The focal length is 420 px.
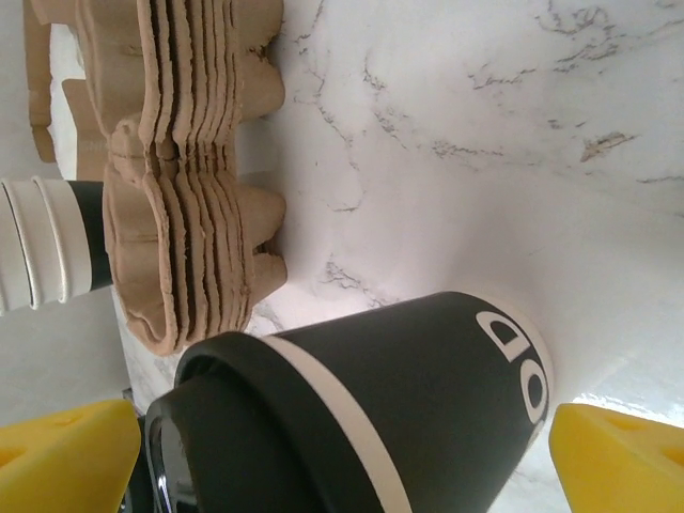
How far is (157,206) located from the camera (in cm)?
18.8

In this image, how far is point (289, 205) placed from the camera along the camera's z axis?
25.6cm

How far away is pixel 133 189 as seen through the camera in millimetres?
252

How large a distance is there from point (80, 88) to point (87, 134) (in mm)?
51

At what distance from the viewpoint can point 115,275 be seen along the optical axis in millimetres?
269

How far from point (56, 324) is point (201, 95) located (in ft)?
2.093

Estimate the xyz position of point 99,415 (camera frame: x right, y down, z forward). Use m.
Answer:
(-0.047, 0.030, 0.082)

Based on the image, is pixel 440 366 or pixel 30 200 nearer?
pixel 440 366

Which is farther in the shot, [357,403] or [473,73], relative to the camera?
[473,73]

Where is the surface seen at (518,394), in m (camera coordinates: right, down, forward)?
(0.052, 0.040, 0.124)

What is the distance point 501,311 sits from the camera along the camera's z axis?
15.2cm

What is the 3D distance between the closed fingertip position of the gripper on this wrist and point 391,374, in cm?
1.6

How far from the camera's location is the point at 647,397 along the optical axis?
0.132 metres

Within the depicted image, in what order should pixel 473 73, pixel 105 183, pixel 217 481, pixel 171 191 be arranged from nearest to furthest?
pixel 217 481 → pixel 473 73 → pixel 171 191 → pixel 105 183

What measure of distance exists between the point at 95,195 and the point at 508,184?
264 mm

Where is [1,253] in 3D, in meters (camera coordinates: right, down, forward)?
(-0.197, -0.004, 0.241)

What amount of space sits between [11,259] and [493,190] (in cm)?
26.7

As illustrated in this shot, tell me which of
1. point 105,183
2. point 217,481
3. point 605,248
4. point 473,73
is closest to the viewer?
point 217,481

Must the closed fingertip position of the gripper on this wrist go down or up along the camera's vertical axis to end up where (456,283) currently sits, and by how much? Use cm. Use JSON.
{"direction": "up", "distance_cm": 2.6}

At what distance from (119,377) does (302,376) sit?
76.5 centimetres

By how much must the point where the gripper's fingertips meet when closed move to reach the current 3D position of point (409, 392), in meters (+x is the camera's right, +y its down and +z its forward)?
(0.016, -0.005, 0.006)

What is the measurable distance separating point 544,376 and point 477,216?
63mm

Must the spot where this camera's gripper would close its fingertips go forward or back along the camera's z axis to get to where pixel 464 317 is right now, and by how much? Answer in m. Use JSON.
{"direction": "forward", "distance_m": 0.043}

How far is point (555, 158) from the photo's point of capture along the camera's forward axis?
13.8 cm

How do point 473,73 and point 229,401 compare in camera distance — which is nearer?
point 229,401

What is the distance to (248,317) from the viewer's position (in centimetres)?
23.2

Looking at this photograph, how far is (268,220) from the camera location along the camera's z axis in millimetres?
243
